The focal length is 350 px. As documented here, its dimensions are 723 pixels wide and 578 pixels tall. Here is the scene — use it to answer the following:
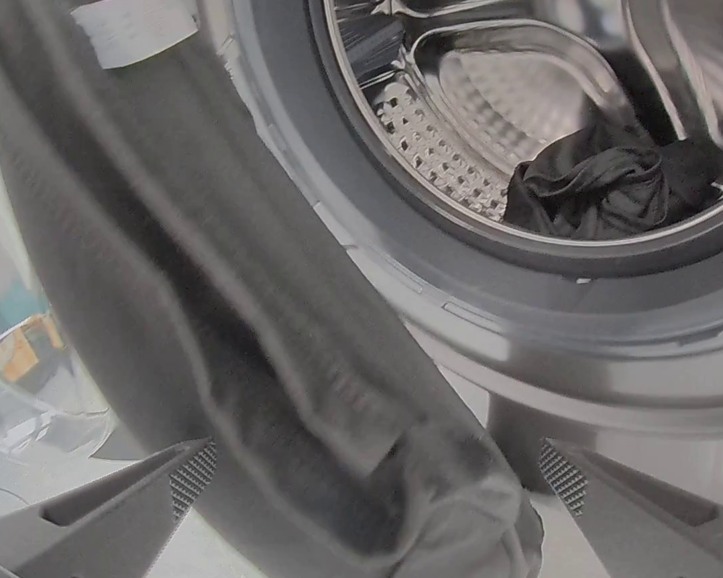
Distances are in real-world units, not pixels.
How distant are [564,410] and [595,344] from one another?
0.240 feet

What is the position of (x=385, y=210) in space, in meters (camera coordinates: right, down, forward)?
(0.017, -0.055, 0.240)

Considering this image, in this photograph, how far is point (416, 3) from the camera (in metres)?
0.357

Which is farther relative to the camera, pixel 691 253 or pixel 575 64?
pixel 575 64

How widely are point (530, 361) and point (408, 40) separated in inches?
16.71

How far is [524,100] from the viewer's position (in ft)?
1.219

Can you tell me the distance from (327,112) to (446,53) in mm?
285

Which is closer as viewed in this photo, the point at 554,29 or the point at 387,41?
the point at 554,29

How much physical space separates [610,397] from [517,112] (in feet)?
1.192

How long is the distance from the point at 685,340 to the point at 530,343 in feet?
0.293

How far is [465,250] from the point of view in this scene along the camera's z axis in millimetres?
237

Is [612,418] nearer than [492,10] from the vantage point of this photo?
Yes

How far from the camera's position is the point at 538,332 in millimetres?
189

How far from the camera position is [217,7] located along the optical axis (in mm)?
185

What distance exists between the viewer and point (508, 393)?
0.805ft

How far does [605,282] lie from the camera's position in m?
0.182

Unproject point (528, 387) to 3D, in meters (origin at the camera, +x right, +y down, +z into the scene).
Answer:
(0.117, 0.070, 0.227)

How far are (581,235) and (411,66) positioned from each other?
31.7 cm

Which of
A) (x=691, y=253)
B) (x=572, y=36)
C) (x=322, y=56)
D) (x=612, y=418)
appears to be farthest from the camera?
(x=572, y=36)

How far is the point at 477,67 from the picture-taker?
1.257 feet

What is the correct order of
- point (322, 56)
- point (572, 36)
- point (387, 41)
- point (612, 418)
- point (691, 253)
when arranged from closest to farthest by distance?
1. point (691, 253)
2. point (612, 418)
3. point (322, 56)
4. point (572, 36)
5. point (387, 41)

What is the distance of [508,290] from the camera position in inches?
8.11

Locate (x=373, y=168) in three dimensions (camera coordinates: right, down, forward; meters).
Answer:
(0.009, -0.088, 0.246)
